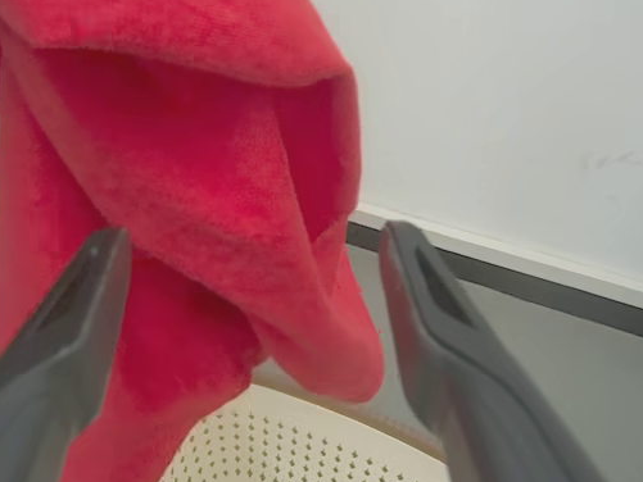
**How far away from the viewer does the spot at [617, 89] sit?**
About 556 millimeters from the camera.

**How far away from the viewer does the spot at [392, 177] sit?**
About 705 millimeters from the camera.

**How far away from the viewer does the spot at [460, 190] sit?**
About 683 millimeters from the camera.

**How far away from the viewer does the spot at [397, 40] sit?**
About 602 millimeters from the camera.

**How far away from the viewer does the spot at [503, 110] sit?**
About 607 millimeters from the camera.

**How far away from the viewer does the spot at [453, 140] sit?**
About 647 millimeters from the camera.

